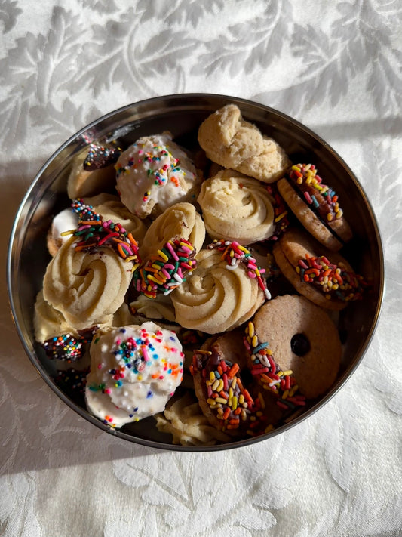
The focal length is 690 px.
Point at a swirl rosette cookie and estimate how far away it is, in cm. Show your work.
Pixel: (217, 294)
Edge pixels: (176, 316), (255, 275)
Apparent span = √((255 − 176)² + (316 − 275)²) = 89 px
Physical span ≈ 4.1 cm
Depth = focal length × physical span / apparent span = 690 × 4.1 / 89 = 31.8 cm
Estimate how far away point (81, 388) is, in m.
0.32
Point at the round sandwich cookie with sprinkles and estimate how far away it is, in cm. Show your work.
Pixel: (293, 349)
Edge pixels: (280, 296), (303, 403)
Apparent span = √((303 − 280)² + (403 − 296)²) = 109 px
Physical span ≈ 5.1 cm
Depth = focal length × physical span / apparent span = 690 × 5.1 / 109 = 32.3 cm
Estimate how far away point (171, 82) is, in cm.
38.6
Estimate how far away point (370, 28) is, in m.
0.39
